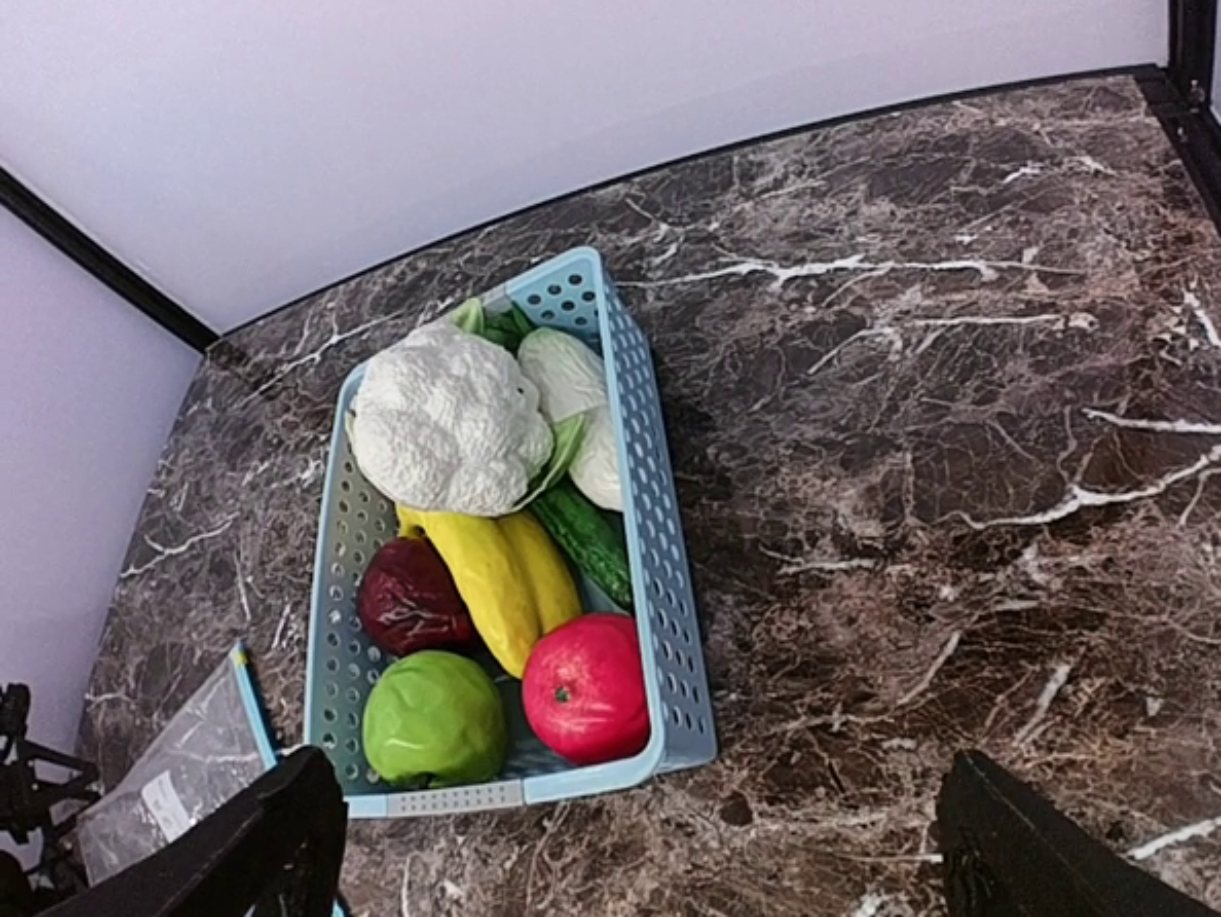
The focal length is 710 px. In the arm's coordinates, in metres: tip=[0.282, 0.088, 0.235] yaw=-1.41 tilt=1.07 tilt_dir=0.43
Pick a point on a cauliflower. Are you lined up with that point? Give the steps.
Cauliflower: pixel (449, 430)
Spot straight below the gripper: (874, 810)
Gap right in the picture ~ -0.160 m
Gap up in the picture ~ 0.177 m
Picture right, in the arm's axes = (cos(yaw), sin(yaw)) = (cos(-1.41), sin(-1.41)) = (0.160, -0.987)
Picture up, in the arm's axes = (-sin(yaw), cos(yaw)) = (0.987, 0.160)
Move = gap right * picture right + gap up * picture up = -0.160 * (0.160, -0.987) + 0.177 * (0.987, 0.160) = (0.149, 0.186) m
Goal = tip + move = (0.282, 0.088) + (0.149, 0.186) = (0.431, 0.274) m
Length of the move = sqrt(0.149**2 + 0.186**2) = 0.238 m
Lined up (within 0.02 m)? 0.238 >= 0.02, so no
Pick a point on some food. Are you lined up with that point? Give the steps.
Food: pixel (436, 724)
Spot straight below the gripper: (874, 810)
Gap right in the picture ~ -0.186 m
Gap up in the picture ~ 0.044 m
Picture right, in the arm's axes = (cos(yaw), sin(yaw)) = (cos(-1.41), sin(-1.41)) = (0.160, -0.987)
Picture up, in the arm's axes = (-sin(yaw), cos(yaw)) = (0.987, 0.160)
Move = gap right * picture right + gap up * picture up = -0.186 * (0.160, -0.987) + 0.044 * (0.987, 0.160) = (0.014, 0.191) m
Goal = tip + move = (0.282, 0.088) + (0.014, 0.191) = (0.296, 0.279) m
Length of the move = sqrt(0.014**2 + 0.191**2) = 0.192 m
Lined up (within 0.02 m)? 0.192 >= 0.02, so no
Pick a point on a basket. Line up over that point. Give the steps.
Basket: pixel (568, 297)
Spot straight below the gripper: (874, 810)
Gap right in the picture ~ -0.130 m
Gap up in the picture ~ 0.296 m
Picture right, in the arm's axes = (cos(yaw), sin(yaw)) = (cos(-1.41), sin(-1.41)) = (0.160, -0.987)
Picture up, in the arm's axes = (-sin(yaw), cos(yaw)) = (0.987, 0.160)
Move = gap right * picture right + gap up * picture up = -0.130 * (0.160, -0.987) + 0.296 * (0.987, 0.160) = (0.271, 0.176) m
Goal = tip + move = (0.282, 0.088) + (0.271, 0.176) = (0.553, 0.264) m
Length of the move = sqrt(0.271**2 + 0.176**2) = 0.323 m
Lined up to begin with (within 0.02 m)? 0.323 >= 0.02, so no
